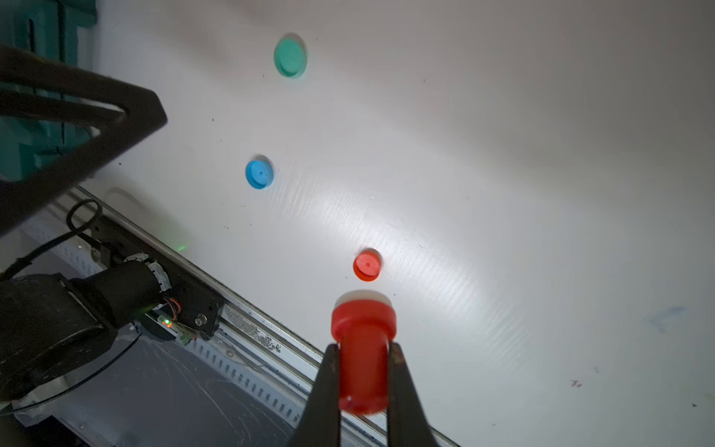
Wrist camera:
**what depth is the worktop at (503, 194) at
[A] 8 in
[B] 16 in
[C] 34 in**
A

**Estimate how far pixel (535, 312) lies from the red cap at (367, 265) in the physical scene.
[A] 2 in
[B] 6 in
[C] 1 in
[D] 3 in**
B

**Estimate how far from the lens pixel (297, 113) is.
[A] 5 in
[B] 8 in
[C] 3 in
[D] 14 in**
B

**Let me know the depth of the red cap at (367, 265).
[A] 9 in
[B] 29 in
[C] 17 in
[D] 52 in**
A

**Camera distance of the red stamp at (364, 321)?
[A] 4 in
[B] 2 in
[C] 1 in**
A

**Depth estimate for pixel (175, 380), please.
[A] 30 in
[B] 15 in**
B

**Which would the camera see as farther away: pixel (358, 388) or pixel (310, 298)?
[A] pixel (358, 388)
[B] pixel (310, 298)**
B

